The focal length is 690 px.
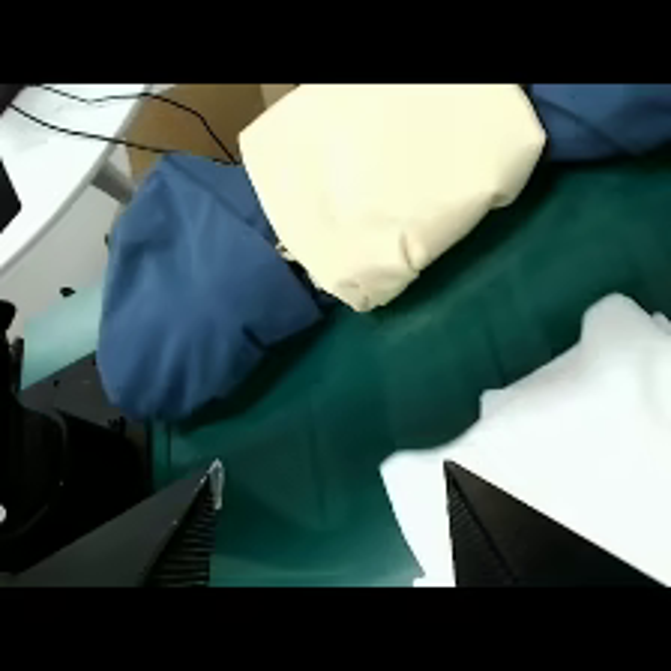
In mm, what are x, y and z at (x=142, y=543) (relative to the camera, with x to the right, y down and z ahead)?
(-25, 29, 117)

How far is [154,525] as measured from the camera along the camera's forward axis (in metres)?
0.125

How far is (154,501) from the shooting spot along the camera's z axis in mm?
137

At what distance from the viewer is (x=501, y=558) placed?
123mm

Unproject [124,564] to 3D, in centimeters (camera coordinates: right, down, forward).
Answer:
(-2.7, 3.1, 11.0)

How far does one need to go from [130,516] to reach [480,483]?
0.076 metres

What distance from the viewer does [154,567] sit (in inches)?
4.57

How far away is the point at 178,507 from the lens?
13.4 cm

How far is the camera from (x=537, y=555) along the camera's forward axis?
4.63 inches

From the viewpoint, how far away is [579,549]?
0.390 ft

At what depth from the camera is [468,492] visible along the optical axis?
0.149 metres

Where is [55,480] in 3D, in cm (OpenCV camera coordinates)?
(-15.9, 7.3, 46.4)

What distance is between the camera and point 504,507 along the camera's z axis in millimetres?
138
